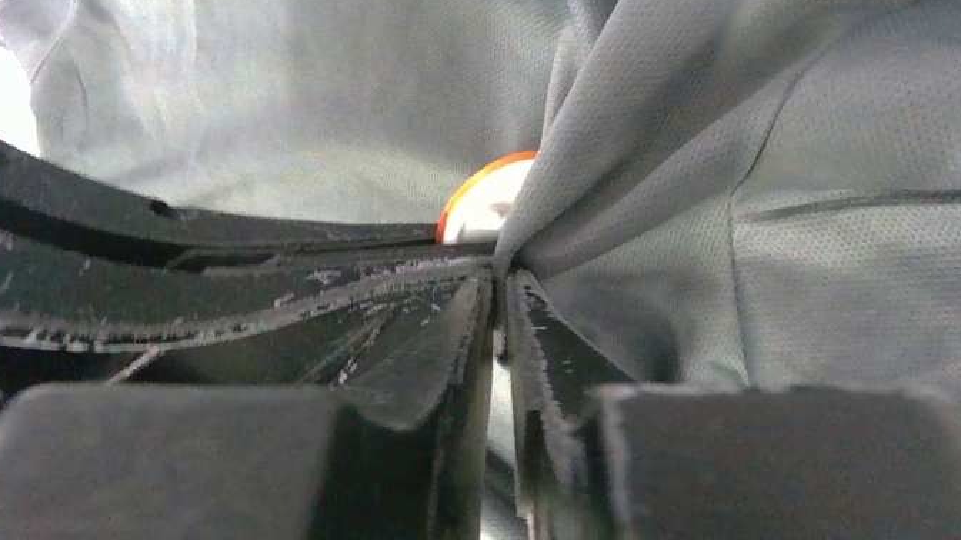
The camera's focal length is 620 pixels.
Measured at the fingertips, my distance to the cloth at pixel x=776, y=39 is 8 cm.
